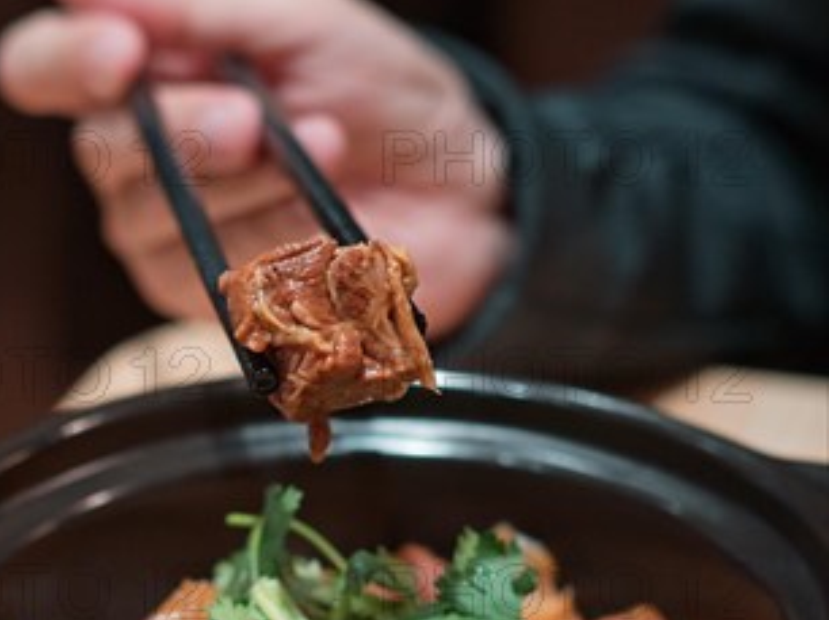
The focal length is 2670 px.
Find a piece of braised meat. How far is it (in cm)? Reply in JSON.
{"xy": [331, 326], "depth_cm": 51.9}
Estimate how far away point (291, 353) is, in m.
0.520
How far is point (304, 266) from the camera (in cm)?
52.3
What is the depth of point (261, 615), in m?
0.566
